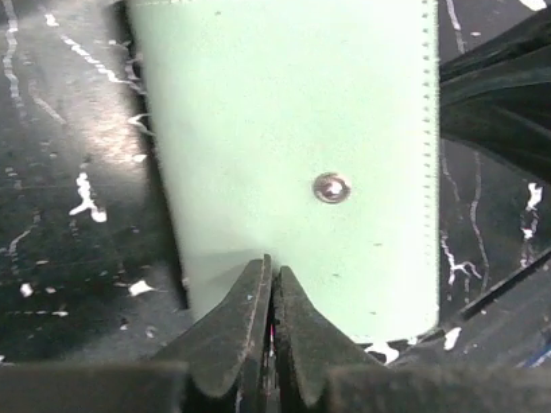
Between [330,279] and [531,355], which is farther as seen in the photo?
[531,355]

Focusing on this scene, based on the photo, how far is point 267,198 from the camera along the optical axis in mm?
142

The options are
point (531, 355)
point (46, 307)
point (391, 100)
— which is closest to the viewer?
point (391, 100)

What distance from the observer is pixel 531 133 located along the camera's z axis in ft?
0.568

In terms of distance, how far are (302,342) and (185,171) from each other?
0.071 m

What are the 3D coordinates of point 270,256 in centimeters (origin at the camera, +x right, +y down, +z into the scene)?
(-0.1, 1.4, 14.8)

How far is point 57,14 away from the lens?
0.138 meters

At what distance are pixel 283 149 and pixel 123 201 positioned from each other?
0.056 meters

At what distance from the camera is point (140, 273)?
171mm

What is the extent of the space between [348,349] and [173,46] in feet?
0.283

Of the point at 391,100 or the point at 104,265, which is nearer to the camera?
the point at 391,100

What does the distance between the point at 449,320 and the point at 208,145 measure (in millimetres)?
182

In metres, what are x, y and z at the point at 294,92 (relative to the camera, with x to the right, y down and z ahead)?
(0.005, -0.028, 0.131)

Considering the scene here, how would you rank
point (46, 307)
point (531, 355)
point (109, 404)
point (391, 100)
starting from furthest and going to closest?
1. point (531, 355)
2. point (46, 307)
3. point (391, 100)
4. point (109, 404)

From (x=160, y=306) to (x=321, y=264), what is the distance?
6.2cm

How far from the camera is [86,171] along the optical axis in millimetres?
153

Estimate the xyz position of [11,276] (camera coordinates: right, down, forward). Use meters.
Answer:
(-0.075, 0.020, 0.150)

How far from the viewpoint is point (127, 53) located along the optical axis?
5.91 inches

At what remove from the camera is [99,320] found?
167 mm

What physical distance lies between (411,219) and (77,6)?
106 millimetres

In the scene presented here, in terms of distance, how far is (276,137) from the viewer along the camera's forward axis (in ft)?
0.445

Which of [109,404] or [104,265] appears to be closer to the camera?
[109,404]

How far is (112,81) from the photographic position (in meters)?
0.150
